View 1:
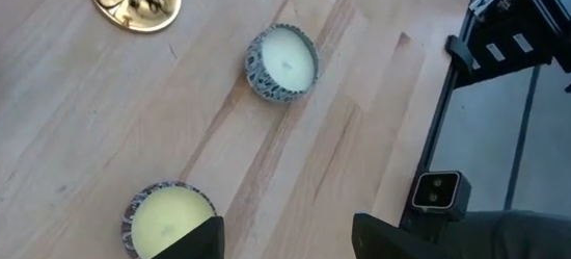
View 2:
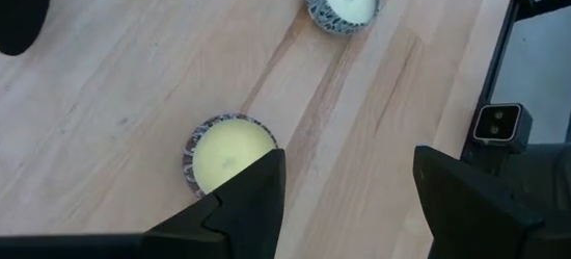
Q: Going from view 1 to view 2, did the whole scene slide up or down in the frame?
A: Up.
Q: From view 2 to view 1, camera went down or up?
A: Up.
